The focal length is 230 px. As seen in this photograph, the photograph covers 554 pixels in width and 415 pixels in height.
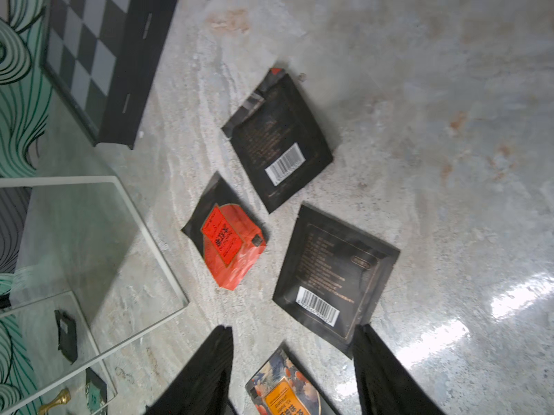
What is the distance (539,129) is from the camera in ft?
0.381

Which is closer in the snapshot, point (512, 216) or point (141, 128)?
point (512, 216)

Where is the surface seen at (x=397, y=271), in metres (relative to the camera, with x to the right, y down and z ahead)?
(0.085, 0.042, 0.160)

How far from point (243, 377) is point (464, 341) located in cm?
20.3

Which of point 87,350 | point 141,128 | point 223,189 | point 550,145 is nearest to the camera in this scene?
point 550,145

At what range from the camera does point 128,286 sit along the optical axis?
0.346 meters

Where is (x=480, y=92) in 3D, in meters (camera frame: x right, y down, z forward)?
(0.117, -0.061, 0.127)

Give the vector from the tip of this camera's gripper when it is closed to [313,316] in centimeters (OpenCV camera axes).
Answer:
(2.6, 3.6, 10.1)

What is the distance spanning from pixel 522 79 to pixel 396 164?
0.072m

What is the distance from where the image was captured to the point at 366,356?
87mm

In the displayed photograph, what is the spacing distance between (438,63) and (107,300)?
1.608ft

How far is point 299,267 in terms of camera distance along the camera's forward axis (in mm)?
196

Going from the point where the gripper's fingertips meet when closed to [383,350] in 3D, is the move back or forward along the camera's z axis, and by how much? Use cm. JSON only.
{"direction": "back", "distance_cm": 1.7}

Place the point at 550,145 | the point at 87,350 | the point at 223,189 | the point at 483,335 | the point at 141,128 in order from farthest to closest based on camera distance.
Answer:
the point at 87,350 → the point at 141,128 → the point at 223,189 → the point at 483,335 → the point at 550,145

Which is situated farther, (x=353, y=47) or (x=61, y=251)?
(x=61, y=251)

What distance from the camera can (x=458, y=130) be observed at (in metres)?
0.134

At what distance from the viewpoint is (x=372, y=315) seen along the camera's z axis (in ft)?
0.564

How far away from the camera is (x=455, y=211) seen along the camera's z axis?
13.9cm

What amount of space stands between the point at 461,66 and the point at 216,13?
0.204 meters

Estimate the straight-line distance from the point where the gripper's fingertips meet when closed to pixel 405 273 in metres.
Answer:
0.104

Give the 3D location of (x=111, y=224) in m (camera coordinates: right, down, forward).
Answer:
(-0.241, 0.024, 0.353)

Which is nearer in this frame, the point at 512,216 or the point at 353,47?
the point at 512,216

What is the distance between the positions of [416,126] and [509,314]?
4.65 inches

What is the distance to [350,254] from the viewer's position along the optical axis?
174 millimetres

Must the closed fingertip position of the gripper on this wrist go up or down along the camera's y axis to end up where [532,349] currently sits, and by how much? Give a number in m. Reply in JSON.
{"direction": "down", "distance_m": 0.027}

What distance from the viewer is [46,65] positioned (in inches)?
12.63

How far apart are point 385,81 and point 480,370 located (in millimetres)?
183
